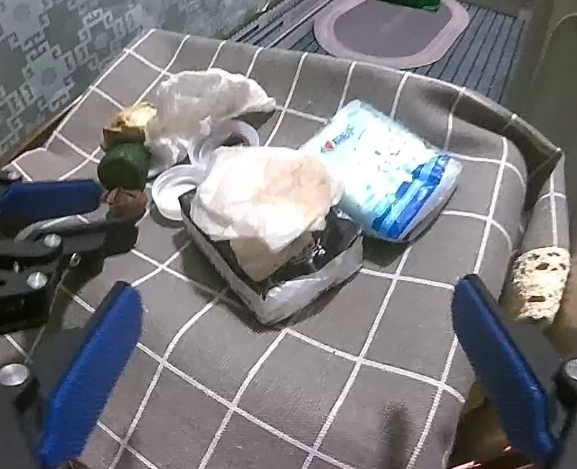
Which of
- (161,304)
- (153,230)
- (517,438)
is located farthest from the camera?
(153,230)

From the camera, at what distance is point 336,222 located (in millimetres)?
183

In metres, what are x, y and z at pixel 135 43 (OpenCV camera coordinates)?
(-0.114, -0.136, 0.287)

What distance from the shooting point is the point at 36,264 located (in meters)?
0.15

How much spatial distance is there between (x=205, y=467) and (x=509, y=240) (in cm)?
16.5

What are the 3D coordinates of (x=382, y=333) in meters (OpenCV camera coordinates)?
(0.036, 0.039, 0.167)

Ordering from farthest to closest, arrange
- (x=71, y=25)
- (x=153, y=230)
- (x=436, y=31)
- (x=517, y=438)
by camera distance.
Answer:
(x=436, y=31) > (x=71, y=25) > (x=153, y=230) > (x=517, y=438)

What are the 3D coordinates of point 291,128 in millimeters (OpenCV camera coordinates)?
(2, -61, 251)

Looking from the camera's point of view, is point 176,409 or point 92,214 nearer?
point 176,409

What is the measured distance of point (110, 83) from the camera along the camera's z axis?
0.27m

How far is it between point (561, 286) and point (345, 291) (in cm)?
9.9

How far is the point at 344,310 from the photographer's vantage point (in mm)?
179

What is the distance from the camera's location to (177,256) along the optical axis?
8.02 inches

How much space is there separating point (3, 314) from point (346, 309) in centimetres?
13.1

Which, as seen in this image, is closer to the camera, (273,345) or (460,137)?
(273,345)

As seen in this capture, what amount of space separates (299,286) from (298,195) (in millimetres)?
35

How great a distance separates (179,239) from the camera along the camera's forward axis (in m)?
0.21

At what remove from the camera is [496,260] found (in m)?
0.18

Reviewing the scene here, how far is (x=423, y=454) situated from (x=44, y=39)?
2.220 feet

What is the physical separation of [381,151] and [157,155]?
0.394ft

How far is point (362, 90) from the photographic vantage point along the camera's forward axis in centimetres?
23.6

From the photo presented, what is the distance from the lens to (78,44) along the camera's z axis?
0.59 meters

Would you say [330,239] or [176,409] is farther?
[330,239]
